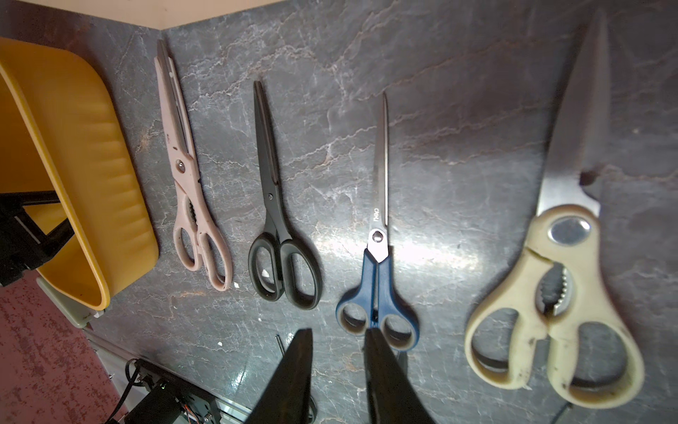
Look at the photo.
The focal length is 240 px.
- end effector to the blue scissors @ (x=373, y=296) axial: 7.3 centimeters.
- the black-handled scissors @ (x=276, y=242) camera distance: 20.3 centimeters.
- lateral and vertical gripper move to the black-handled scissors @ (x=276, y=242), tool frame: Left 5.1 centimeters and down 2.7 centimeters.
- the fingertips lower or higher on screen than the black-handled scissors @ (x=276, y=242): Lower.
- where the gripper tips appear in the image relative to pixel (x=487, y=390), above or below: Above.
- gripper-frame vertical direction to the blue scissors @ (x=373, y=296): Down.
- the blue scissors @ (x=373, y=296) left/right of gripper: Right.
